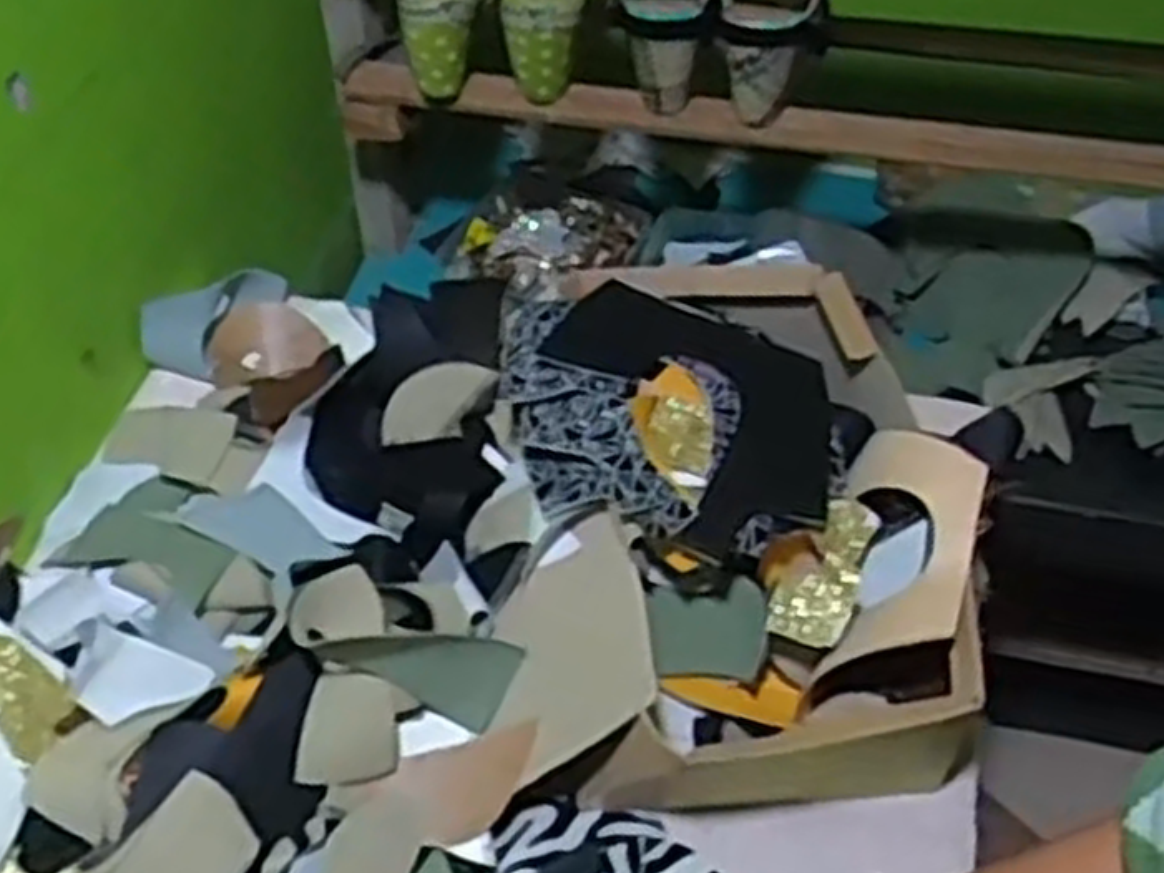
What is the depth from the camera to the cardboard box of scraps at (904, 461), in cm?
76.5
